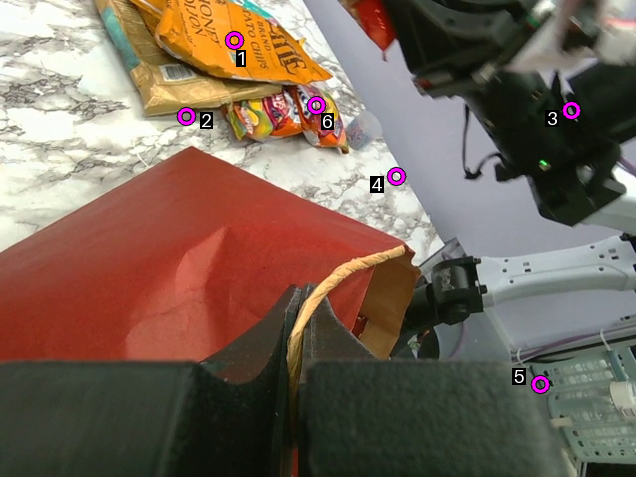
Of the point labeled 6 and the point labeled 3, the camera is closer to the point labeled 3.
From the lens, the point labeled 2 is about 0.53 metres away.
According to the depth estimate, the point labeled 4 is 0.84 metres from the camera.
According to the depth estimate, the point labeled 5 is 0.85 metres from the camera.
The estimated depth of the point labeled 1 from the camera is 0.56 metres.
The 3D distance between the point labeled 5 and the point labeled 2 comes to 0.88 metres.
